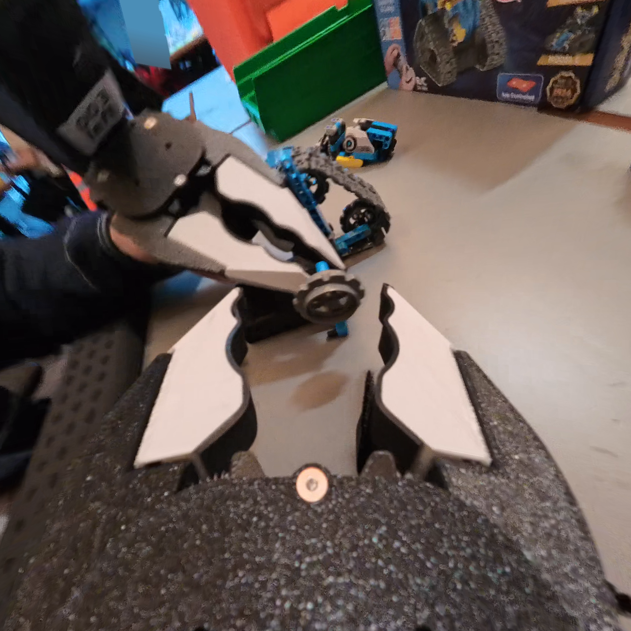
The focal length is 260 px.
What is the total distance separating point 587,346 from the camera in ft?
0.49

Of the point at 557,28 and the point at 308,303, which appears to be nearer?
the point at 308,303

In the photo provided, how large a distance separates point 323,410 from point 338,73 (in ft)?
1.80

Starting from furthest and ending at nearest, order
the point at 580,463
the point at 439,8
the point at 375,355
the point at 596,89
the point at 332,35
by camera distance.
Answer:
the point at 332,35
the point at 439,8
the point at 596,89
the point at 375,355
the point at 580,463

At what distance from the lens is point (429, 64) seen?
36.6 centimetres

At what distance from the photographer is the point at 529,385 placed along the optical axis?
0.15m

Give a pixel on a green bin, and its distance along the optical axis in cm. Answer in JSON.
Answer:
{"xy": [307, 68], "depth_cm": 43.2}

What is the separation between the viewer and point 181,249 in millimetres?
155

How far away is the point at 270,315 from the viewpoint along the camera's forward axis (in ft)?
0.73

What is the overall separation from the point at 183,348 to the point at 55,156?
24.5 centimetres

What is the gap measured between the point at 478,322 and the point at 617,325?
68 millimetres

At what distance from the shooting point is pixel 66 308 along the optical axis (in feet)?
0.92

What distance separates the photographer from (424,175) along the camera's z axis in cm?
29.4

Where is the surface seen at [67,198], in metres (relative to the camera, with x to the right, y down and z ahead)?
(-2.573, -1.207, 2.743)

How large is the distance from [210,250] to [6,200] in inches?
181.28

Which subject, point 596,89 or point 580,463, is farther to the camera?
point 596,89

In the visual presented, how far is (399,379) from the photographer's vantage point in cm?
7.9

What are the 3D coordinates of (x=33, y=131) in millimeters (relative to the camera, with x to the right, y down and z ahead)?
(-608, -397, 572)

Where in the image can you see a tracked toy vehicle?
[341, 198]
